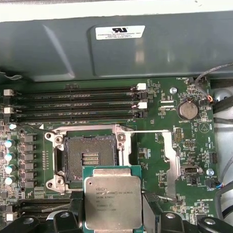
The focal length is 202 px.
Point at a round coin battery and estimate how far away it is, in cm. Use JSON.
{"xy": [185, 110], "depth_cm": 22.6}
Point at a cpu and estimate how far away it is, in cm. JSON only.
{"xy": [113, 203], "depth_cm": 14.2}
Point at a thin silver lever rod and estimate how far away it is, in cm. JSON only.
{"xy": [151, 131], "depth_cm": 22.9}
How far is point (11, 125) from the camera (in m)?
0.232
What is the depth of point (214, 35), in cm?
13.9
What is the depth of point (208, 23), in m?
0.122
